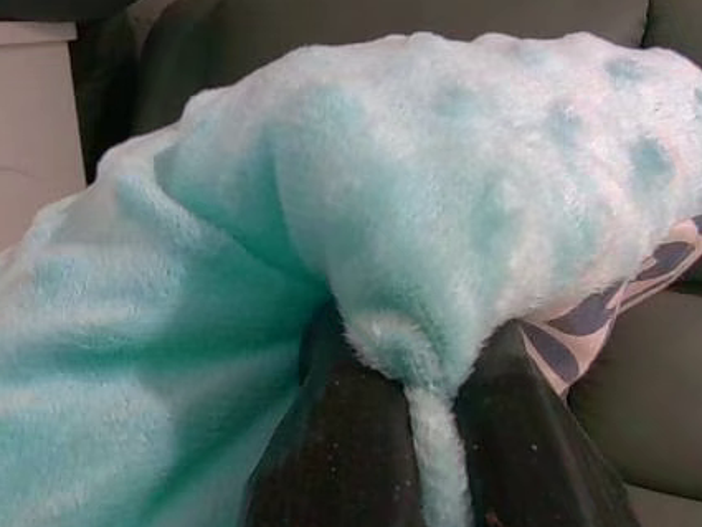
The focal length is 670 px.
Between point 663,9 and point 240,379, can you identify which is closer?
point 240,379

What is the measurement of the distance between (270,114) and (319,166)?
1.7 centimetres

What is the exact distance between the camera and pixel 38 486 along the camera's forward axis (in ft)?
0.270

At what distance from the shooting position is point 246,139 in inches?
3.81

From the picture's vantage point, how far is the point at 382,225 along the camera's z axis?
0.075 meters

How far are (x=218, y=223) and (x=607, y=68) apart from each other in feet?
0.270

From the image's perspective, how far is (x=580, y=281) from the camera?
8.8cm

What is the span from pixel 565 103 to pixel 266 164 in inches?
2.02

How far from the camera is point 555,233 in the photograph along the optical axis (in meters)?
0.083

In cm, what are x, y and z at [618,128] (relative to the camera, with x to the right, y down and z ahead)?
(4.4, -2.2, 11.1)

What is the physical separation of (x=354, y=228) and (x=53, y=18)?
958mm

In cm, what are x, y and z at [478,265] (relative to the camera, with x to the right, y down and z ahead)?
(1.4, 0.0, 7.5)

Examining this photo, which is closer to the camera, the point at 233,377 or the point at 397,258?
the point at 397,258

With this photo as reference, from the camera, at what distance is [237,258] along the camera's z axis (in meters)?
0.099

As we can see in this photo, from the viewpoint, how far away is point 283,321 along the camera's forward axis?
0.322 feet

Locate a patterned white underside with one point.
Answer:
[615, 298]

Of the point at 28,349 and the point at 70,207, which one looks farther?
the point at 70,207

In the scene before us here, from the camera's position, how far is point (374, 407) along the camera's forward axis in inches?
2.63
